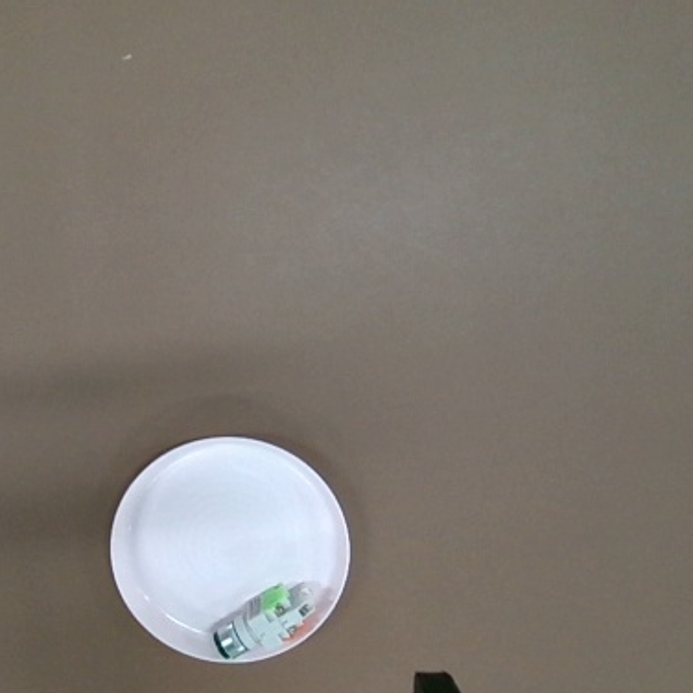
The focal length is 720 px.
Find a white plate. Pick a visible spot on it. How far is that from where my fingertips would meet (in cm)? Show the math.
Where the fingertips would meet: pixel (204, 688), depth ≈ 16.4 cm
White plate: pixel (223, 518), depth ≈ 56.1 cm
Ahead = object depth - fingertip depth = 56.1 - 16.4 = 39.7 cm
Right of the fingertips ≈ -1.0 cm
Down from the fingertips ≈ 1.1 cm
Straight-line distance = √(ahead² + right² + down²) = √(39.7² + (-1.0)² + 1.1²) = 39.7 cm
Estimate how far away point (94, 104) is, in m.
0.505
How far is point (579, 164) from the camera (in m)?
0.505
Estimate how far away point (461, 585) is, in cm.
57.0
